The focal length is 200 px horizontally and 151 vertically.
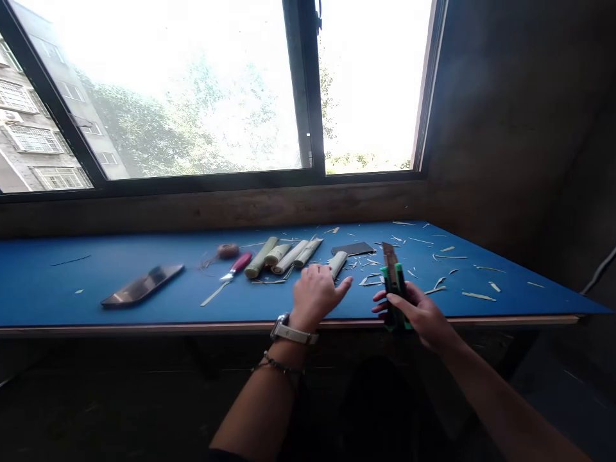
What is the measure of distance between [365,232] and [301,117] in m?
0.617

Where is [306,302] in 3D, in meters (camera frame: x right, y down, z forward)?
(-0.002, 0.137, 0.290)

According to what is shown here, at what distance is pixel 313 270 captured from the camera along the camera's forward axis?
350 millimetres

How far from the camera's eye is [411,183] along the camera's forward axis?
810 mm

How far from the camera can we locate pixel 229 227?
0.964 m

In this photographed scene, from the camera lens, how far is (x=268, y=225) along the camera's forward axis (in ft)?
3.124

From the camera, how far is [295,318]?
0.896 feet

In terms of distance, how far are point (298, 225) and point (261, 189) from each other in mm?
263

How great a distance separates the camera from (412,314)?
9.98 inches

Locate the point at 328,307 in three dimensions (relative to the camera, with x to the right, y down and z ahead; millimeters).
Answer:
(29, 147, 288)

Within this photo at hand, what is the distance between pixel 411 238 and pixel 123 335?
0.774 meters

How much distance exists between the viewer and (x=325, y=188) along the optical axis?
34.31 inches

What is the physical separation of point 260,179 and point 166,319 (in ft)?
2.329

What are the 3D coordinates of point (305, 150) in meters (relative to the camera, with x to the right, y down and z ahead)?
(-0.011, -0.437, 0.828)

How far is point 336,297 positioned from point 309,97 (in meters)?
0.843

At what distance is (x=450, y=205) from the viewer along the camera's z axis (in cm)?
82.6

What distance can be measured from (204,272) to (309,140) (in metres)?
0.721

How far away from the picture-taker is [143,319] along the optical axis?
0.381m
